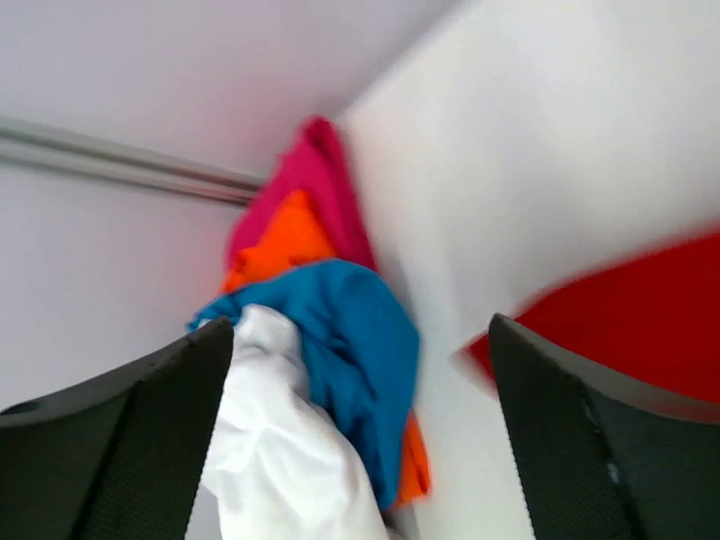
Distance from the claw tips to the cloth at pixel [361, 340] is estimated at 17 centimetres.
